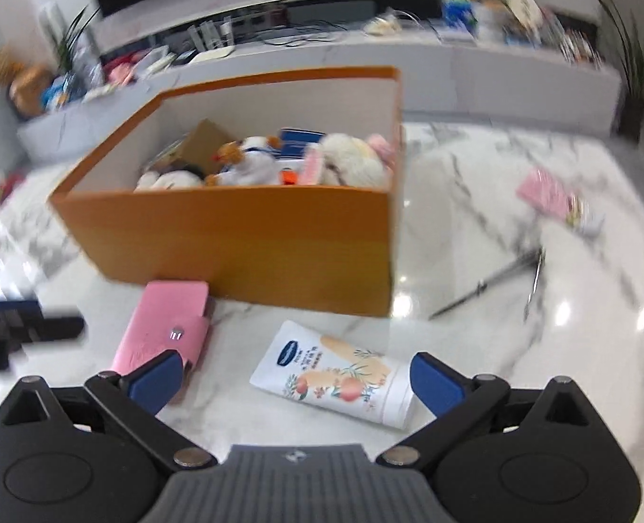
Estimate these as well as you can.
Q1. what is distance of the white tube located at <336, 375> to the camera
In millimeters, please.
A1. 229

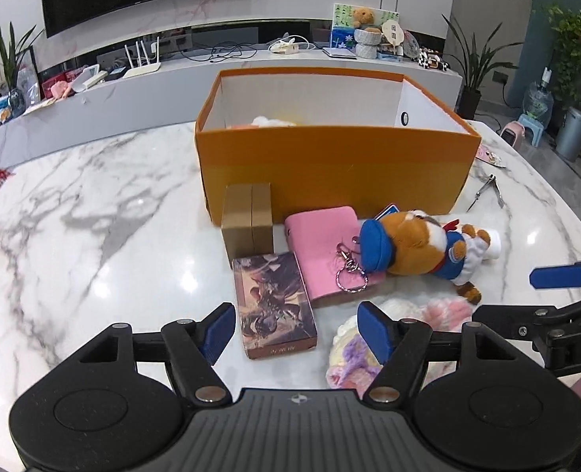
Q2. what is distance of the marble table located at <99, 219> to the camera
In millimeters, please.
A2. 327

